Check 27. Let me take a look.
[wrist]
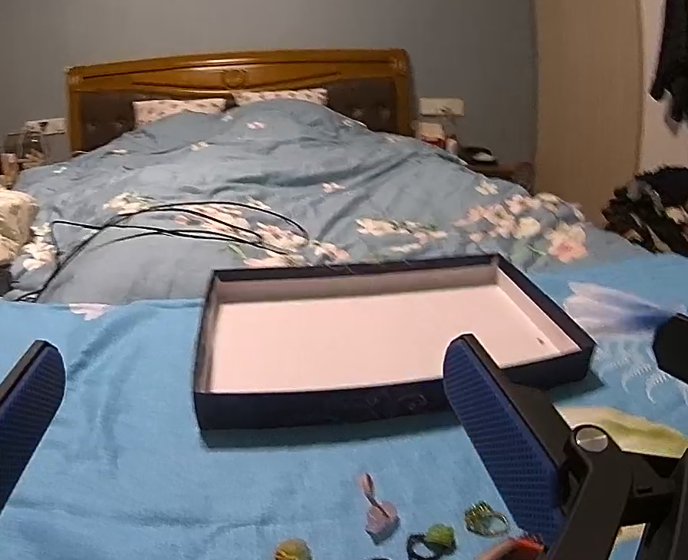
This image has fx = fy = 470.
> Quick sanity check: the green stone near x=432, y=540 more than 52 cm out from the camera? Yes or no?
no
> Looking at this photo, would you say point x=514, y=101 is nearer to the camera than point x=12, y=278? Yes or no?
no
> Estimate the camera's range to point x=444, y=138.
Depth: 248 cm.
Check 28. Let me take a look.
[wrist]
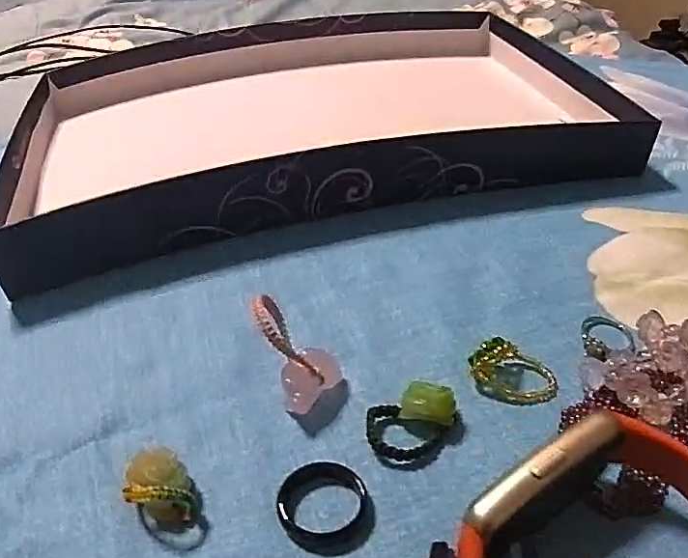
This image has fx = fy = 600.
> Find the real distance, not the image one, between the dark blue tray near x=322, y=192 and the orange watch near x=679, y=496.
16 cm or so.
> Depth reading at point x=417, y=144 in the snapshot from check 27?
The camera is 172 cm from point x=417, y=144 in the snapshot from check 27.
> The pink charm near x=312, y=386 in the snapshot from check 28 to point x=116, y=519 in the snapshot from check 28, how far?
That's roughly 7 cm.
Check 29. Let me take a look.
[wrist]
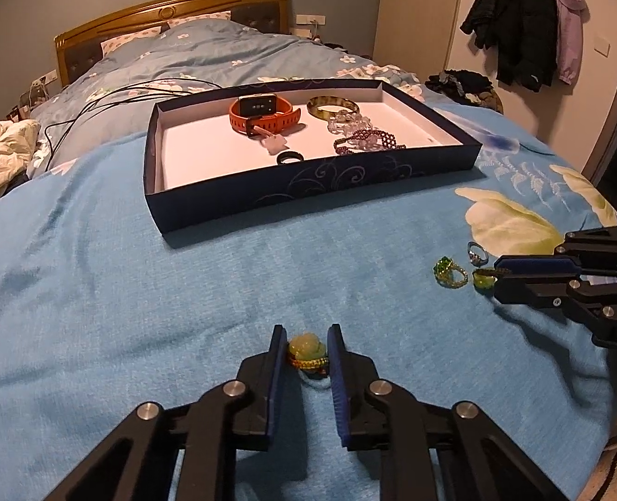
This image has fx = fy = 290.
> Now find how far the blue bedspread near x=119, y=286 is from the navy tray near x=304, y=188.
That's roughly 14 cm.
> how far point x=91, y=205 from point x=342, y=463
It's about 25 cm.
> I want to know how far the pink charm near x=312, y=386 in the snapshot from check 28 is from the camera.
17 cm, roughly.
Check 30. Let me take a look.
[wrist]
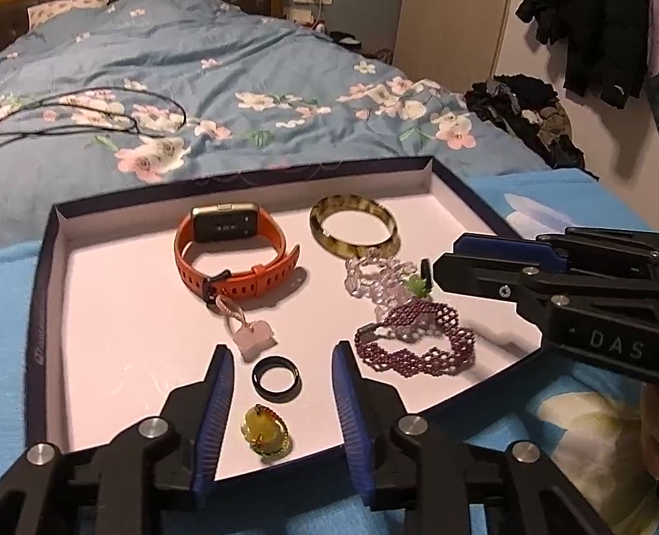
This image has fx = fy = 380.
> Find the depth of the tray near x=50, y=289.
Maybe 17 cm.
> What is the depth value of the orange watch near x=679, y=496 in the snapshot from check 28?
It's about 13 cm away.
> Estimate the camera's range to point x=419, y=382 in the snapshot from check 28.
The camera is 16 cm from point x=419, y=382 in the snapshot from check 28.
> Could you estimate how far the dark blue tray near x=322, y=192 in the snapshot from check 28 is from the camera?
The dark blue tray near x=322, y=192 in the snapshot from check 28 sits about 23 cm away.
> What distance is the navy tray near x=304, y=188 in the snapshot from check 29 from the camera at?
Approximately 19 cm.
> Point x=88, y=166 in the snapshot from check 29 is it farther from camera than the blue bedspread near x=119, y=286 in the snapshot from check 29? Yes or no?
yes
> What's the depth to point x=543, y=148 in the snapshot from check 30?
That's 132 cm.
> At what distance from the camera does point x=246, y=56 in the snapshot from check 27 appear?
It's 216 cm away.
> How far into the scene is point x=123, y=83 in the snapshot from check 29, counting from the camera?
Around 61 cm.
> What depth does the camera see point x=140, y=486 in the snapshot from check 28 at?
13 cm from the camera.
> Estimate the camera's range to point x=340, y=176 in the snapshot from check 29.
Maybe 20 cm.
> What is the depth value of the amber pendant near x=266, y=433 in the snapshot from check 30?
15 cm.
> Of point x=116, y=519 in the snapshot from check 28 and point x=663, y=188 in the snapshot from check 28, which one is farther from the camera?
Point x=663, y=188 in the snapshot from check 28, it's more distant.
